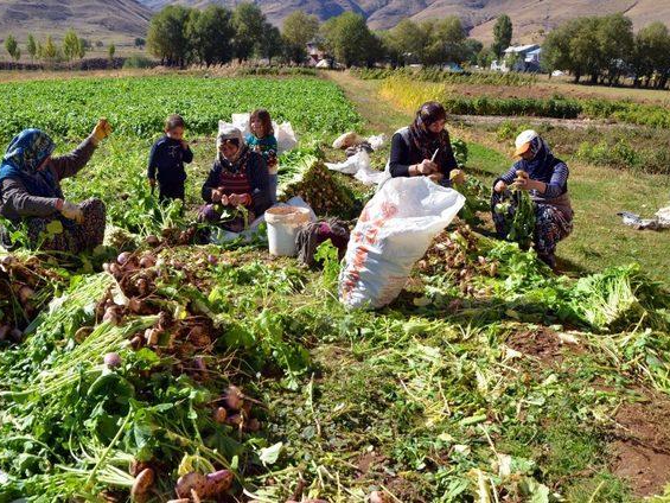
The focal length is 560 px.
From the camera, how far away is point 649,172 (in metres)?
12.6

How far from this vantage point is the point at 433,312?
4181 mm

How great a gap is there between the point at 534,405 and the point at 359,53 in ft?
257

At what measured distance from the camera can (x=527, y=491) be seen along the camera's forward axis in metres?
2.52

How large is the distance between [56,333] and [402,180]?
241 centimetres

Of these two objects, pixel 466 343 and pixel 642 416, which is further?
pixel 466 343

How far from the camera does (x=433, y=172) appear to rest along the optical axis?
17.7ft

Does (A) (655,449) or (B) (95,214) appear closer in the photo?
(A) (655,449)

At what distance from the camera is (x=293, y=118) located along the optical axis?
1473 centimetres

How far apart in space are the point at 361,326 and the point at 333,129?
10.3 metres

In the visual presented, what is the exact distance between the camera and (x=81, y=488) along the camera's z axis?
2.24m

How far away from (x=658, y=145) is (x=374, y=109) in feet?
30.7

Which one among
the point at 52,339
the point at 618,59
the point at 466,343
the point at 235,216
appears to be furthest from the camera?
the point at 618,59

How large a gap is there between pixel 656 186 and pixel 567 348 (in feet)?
27.5

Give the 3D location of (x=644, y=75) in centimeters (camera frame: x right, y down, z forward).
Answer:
(2973, -1692, 5407)

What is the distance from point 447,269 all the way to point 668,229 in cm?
422

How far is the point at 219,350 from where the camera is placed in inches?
139

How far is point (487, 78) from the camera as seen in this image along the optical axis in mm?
41429

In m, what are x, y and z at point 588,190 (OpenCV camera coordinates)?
(4.27, -1.03, 9.46)

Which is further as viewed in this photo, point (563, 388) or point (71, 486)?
point (563, 388)

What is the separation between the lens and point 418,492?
258 centimetres

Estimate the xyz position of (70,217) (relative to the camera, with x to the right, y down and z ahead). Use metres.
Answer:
(-2.12, -0.27, 4.47)

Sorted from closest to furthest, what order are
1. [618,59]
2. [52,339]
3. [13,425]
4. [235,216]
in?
1. [13,425]
2. [52,339]
3. [235,216]
4. [618,59]
